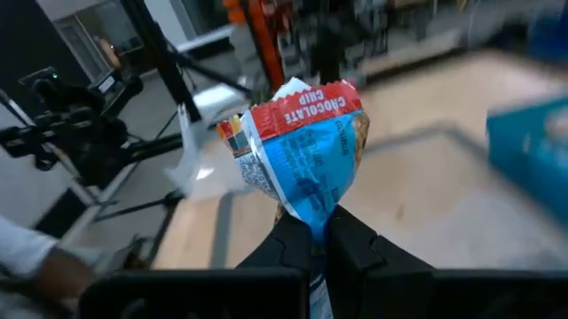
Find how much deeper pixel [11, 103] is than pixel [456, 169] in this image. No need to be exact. 155 centimeters
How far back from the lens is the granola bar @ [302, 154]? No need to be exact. 8 centimeters
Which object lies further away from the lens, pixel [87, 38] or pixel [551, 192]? Pixel [87, 38]
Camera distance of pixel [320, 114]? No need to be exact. 9 centimeters
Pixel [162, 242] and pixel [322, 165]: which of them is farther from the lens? Pixel [162, 242]
